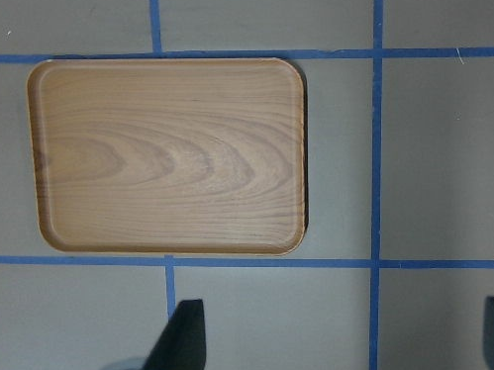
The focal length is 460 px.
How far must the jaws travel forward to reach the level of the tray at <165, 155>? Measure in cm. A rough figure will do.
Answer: 37 centimetres.
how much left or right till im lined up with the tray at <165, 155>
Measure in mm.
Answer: 175 millimetres left.
